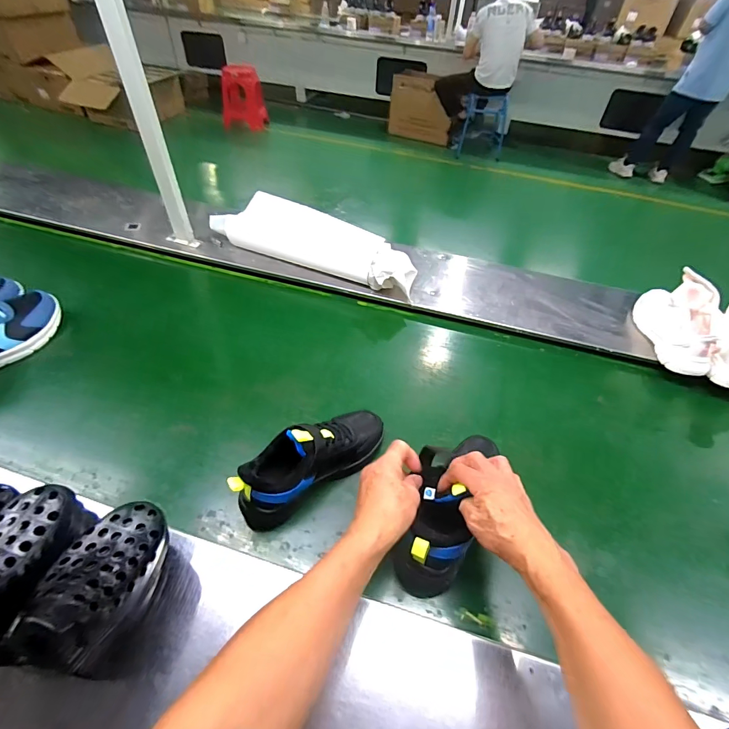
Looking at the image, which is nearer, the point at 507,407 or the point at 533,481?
the point at 533,481

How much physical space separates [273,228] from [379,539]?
2.589 feet

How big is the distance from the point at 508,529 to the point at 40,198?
4.165ft

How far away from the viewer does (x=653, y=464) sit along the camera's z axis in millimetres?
622

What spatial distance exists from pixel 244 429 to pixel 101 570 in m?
0.29

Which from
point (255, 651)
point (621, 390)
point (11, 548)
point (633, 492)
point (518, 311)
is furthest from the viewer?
point (518, 311)

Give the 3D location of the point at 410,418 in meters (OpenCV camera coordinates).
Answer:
(0.082, 0.096, 0.683)

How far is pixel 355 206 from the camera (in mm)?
2683

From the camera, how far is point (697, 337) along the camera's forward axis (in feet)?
2.35

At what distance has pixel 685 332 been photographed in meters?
0.73

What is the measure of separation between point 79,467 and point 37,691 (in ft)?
0.88

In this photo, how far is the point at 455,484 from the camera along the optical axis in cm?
46.3

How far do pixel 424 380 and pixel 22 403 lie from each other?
27.50 inches

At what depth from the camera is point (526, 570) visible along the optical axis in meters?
0.37

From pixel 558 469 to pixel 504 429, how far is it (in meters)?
0.10

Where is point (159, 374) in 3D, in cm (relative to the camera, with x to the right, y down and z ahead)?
(-35.2, 1.7, 66.8)

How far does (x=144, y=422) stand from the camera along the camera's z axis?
0.62 m

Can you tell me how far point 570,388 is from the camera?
2.399ft

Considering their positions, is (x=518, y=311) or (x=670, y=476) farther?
(x=518, y=311)

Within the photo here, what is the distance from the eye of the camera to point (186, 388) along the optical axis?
0.66 m

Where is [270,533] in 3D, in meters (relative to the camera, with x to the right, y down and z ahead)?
(-0.130, 0.235, 0.534)

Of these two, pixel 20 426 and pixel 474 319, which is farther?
pixel 474 319

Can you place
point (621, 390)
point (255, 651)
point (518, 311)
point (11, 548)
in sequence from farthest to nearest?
point (518, 311) → point (621, 390) → point (11, 548) → point (255, 651)
